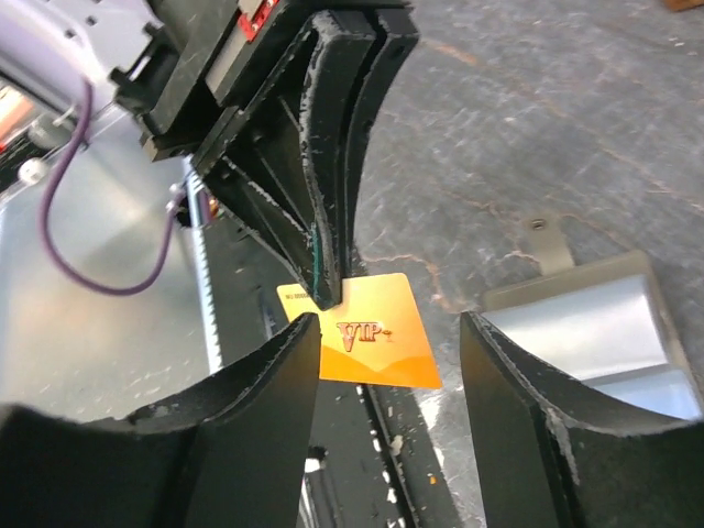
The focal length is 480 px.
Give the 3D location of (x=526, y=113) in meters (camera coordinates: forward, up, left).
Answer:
(0.375, 0.122, -0.142)

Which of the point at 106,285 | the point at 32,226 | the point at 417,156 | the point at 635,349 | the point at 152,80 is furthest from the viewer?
the point at 32,226

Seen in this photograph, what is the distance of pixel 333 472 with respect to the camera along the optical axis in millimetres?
328

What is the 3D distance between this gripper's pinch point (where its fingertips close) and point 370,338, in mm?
62

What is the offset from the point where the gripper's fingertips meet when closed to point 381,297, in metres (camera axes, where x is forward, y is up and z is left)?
(0.051, 0.004, 0.000)

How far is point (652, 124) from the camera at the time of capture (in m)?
0.32

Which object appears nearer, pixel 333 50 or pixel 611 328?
pixel 333 50

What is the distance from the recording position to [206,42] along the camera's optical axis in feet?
0.51

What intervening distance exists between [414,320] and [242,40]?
11.8 cm

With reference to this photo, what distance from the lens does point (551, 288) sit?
30.2cm

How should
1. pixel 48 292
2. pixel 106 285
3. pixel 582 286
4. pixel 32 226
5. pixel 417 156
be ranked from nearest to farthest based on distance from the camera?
pixel 582 286
pixel 417 156
pixel 106 285
pixel 48 292
pixel 32 226

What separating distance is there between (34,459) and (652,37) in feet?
1.45

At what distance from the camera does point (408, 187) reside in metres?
0.40

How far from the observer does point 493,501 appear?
0.329 ft

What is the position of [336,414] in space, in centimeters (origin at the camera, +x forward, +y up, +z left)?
(34.7, -10.9, 1.1)

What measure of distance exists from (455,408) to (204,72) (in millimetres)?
244

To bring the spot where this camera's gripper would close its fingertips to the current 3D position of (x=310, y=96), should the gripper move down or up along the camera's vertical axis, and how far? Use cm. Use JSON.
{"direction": "up", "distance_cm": 7.2}

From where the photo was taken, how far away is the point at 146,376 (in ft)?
1.50

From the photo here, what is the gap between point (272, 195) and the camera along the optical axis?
0.20 metres

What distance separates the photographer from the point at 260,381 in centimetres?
9.1

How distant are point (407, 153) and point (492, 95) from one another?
8.8 centimetres

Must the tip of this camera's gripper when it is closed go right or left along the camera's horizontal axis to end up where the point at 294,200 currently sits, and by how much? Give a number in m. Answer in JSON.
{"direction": "left", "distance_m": 0.036}

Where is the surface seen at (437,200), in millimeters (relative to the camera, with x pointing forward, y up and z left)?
(382, 51, -70)

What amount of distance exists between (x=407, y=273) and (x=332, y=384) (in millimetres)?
101

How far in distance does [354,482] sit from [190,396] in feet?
0.87

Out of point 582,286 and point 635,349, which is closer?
point 635,349

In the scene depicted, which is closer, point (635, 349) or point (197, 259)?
point (635, 349)
